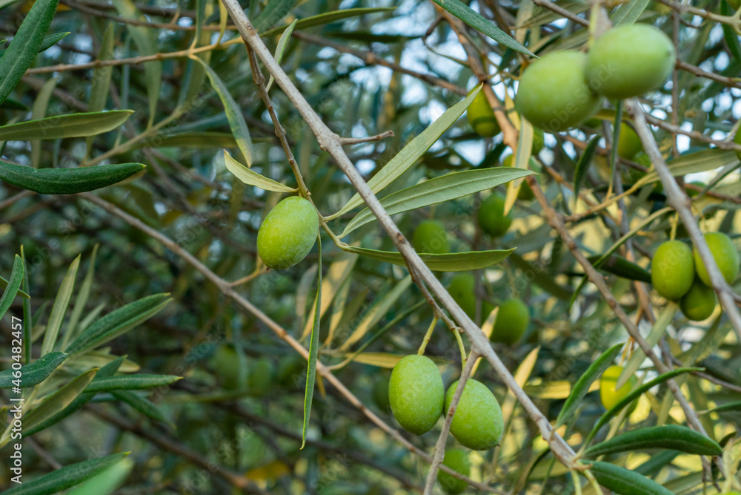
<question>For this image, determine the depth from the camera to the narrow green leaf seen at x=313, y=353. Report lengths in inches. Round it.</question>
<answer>Approximately 9 inches</answer>
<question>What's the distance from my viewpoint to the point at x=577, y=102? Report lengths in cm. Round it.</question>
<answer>Approximately 20 centimetres</answer>
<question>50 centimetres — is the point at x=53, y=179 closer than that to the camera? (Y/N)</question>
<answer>Y</answer>
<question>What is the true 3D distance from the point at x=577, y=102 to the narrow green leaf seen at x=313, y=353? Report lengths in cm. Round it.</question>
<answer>Approximately 10 centimetres</answer>
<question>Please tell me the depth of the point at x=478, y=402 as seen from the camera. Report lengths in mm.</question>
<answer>Approximately 246 millimetres</answer>
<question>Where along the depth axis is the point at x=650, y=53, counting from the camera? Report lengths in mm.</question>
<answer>Approximately 184 millimetres</answer>
